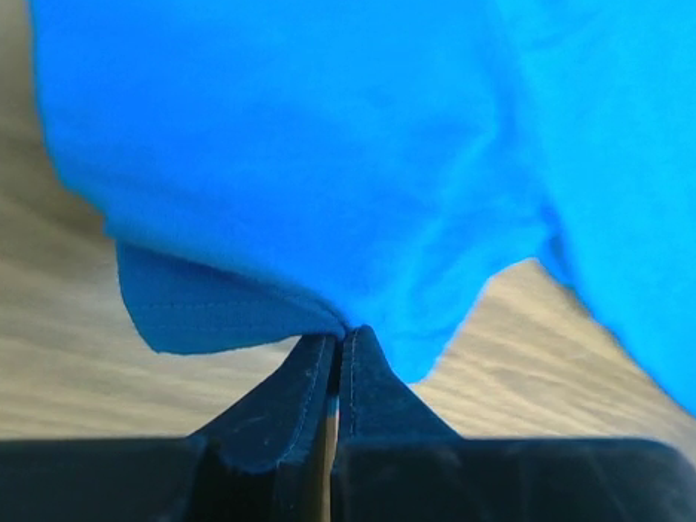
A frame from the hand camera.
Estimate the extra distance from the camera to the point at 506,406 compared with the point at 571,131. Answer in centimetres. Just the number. 6.8
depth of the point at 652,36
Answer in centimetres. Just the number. 21.1
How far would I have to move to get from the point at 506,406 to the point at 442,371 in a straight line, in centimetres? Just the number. 5.7
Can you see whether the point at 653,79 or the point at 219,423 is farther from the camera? point at 653,79
